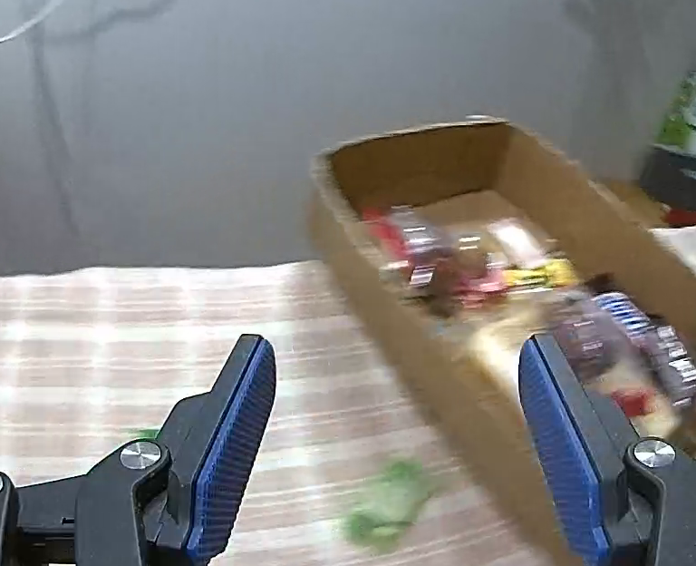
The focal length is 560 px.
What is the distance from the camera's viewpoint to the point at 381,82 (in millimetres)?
674

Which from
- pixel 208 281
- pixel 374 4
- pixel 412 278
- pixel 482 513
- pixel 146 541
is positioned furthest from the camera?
pixel 374 4

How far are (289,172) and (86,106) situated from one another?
0.288m

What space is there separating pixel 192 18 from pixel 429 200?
14.76 inches

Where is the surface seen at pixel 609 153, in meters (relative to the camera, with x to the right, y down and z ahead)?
(0.448, -0.214, 0.864)

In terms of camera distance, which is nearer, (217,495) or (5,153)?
(217,495)

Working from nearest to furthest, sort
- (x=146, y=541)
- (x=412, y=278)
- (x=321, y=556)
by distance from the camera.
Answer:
(x=146, y=541) < (x=321, y=556) < (x=412, y=278)

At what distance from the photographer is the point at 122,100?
61.3cm

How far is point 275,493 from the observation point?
0.776ft

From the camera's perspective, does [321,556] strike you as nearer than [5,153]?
Yes

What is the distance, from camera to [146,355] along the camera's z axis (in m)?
0.272

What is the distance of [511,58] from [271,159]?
352 millimetres

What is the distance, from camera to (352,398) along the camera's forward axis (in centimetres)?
27.7

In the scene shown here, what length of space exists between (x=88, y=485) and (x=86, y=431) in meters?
0.191

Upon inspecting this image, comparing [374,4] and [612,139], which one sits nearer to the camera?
[374,4]

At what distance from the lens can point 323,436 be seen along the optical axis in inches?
10.23

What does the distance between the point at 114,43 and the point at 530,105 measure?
1.878 feet

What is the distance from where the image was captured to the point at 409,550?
0.741 feet

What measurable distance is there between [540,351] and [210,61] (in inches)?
23.72

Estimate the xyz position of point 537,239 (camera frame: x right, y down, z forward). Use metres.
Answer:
(0.133, -0.029, 0.375)

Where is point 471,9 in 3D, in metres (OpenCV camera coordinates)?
(0.151, -0.336, 0.619)

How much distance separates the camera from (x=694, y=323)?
0.289 m

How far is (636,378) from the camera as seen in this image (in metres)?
0.256
